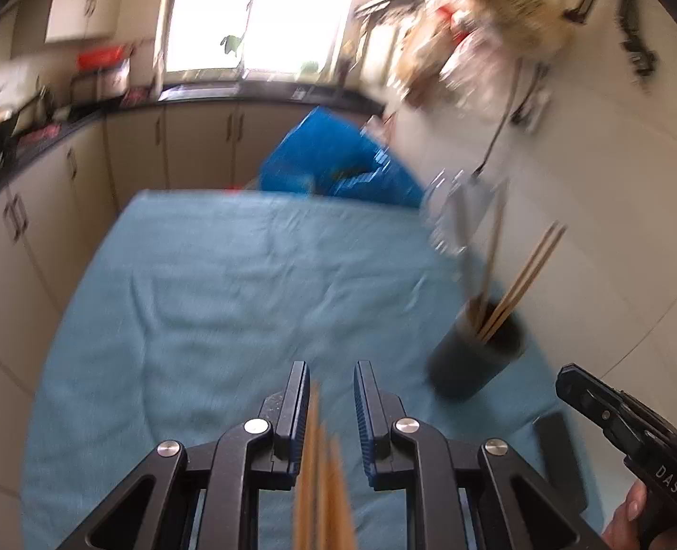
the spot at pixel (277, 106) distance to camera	47 inches
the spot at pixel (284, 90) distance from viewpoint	51 inches
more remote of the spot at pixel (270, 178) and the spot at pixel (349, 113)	the spot at pixel (349, 113)
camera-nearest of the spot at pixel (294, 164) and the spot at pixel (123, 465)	the spot at pixel (123, 465)
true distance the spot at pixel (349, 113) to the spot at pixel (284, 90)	15 inches
